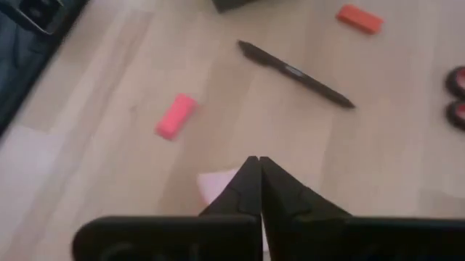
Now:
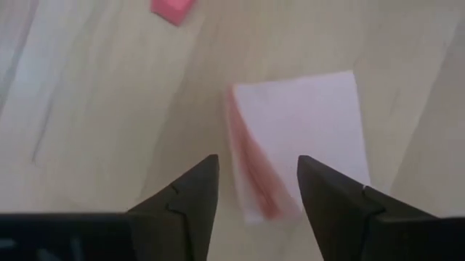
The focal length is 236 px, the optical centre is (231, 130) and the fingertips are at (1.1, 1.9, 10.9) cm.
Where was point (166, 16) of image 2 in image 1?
[164, 136]
